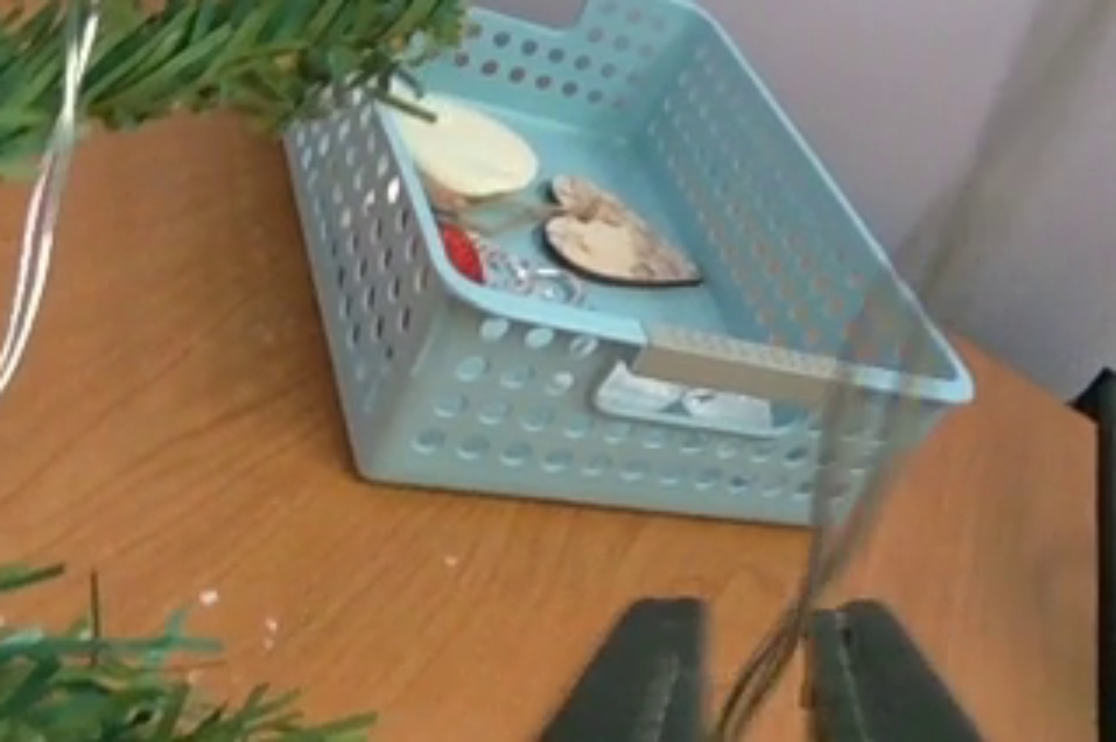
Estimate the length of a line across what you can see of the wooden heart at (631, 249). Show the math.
Real size ~ 6.7 cm
Edges: (560, 214), (695, 282)
Size in the image = sqrt((695 - 560)**2 + (282 - 214)**2) = 151 px
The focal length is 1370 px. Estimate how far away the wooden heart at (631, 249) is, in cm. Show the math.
Distance from the camera = focal length * real size / size in the image = 1370 * 6.7 / 151 = 60.8 cm
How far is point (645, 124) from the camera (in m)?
0.698
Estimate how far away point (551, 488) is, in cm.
44.4
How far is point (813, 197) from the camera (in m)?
0.585
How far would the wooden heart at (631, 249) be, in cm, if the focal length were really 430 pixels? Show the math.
Distance from the camera = focal length * real size / size in the image = 430 * 6.7 / 151 = 19.1 cm
